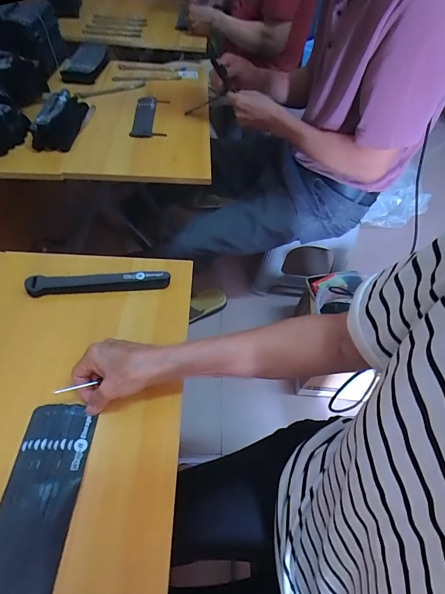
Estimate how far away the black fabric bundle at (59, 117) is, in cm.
72.7
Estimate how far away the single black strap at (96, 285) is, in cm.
48.2
